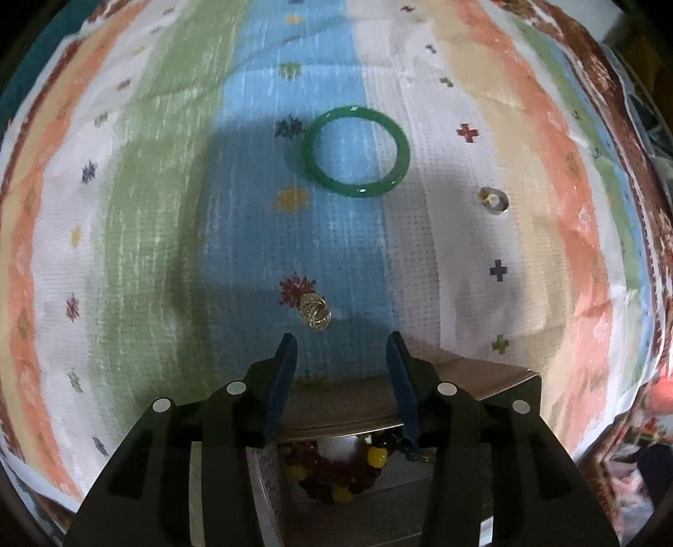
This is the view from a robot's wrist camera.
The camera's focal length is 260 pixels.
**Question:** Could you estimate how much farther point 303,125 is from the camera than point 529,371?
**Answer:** Approximately 5.7cm.

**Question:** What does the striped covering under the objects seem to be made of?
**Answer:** Woven fabric

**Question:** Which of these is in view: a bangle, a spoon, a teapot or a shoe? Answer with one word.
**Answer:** Bangle

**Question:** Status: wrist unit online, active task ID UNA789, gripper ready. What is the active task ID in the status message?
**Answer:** The active task ID is UNA789.

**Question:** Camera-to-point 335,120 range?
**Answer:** Approximately 16.1cm.

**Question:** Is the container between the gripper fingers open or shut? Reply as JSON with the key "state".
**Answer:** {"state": "open"}

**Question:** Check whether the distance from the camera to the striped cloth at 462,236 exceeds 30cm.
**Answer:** No.

